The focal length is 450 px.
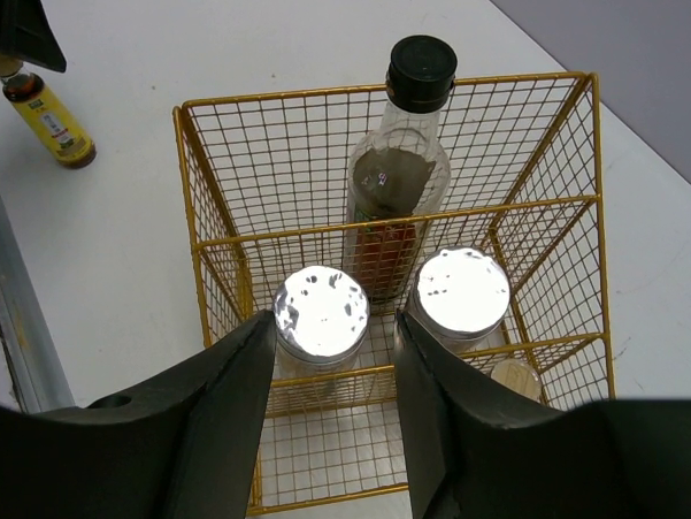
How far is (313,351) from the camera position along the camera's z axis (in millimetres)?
251

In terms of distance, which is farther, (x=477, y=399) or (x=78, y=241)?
(x=78, y=241)

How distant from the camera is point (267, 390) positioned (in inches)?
5.16

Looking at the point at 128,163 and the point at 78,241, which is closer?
the point at 78,241

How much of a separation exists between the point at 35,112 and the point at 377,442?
1.513ft

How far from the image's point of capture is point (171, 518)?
68 millimetres

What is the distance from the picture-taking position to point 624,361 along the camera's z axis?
1.430ft

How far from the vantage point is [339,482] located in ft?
1.264

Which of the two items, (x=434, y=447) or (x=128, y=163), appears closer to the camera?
(x=434, y=447)

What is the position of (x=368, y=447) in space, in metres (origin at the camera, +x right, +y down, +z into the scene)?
(0.021, 0.168, 0.398)

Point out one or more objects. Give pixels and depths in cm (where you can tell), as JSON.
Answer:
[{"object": "clear bottle", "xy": [399, 184]}, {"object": "basket", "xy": [221, 236]}, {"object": "pale cap", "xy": [516, 378], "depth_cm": 24.1}]

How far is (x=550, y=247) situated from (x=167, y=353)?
0.356 meters

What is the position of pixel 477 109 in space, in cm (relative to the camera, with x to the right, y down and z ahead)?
(16.9, -19.0, 57.4)

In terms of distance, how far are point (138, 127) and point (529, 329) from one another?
500 millimetres

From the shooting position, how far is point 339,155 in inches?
21.17

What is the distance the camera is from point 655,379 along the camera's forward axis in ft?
1.407

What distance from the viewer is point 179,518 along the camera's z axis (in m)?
0.070

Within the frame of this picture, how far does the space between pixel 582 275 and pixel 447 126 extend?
23.8cm
